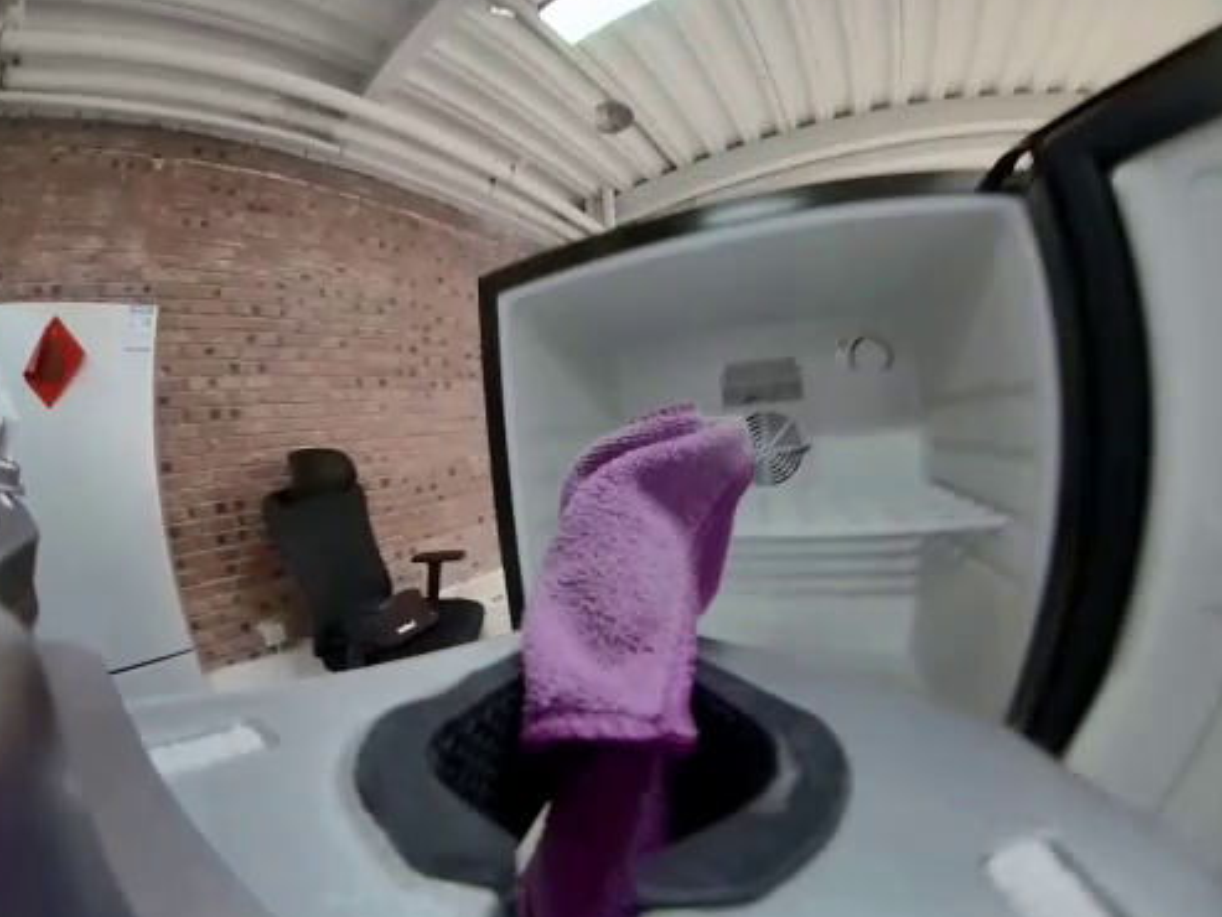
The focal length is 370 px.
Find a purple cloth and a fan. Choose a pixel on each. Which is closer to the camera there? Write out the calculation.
Purple cloth: pixel (633, 568), depth ≈ 8.4 cm
Fan: pixel (777, 439), depth ≈ 37.6 cm
Comparison: 8.4 < 37.6
Closer to the camera: purple cloth
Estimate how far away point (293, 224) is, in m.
1.156
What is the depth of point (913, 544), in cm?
33.3
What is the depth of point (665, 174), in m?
2.205
